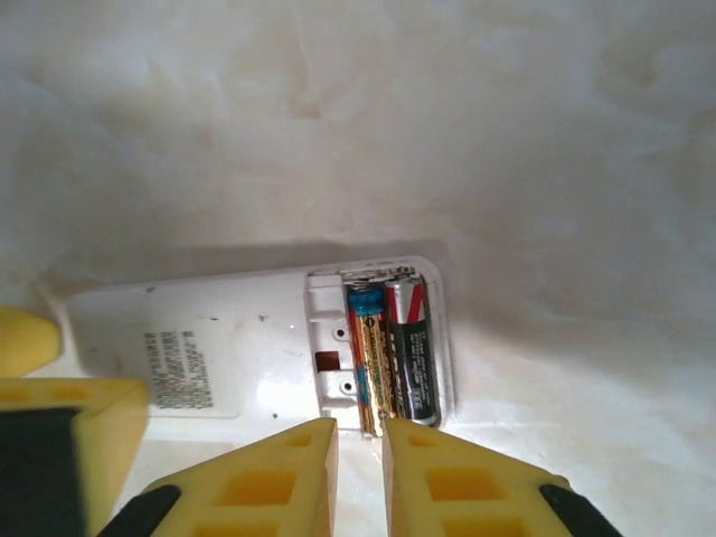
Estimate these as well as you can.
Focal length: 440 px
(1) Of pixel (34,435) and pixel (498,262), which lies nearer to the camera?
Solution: pixel (34,435)
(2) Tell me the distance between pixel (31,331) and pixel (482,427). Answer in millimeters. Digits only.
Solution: 169
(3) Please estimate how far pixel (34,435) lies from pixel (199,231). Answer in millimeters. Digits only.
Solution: 77
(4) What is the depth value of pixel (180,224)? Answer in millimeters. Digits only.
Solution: 151
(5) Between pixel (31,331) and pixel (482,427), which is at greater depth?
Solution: pixel (31,331)
